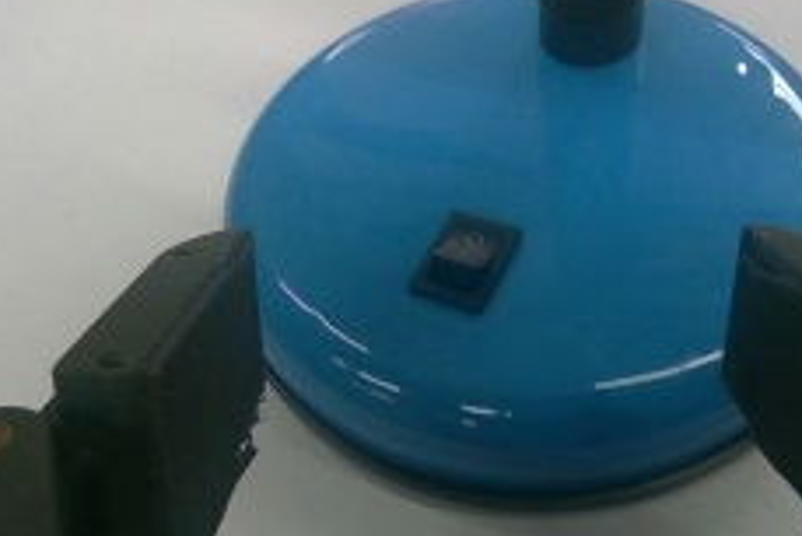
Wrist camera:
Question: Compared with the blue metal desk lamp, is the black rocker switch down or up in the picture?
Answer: down

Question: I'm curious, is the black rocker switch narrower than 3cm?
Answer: Yes.

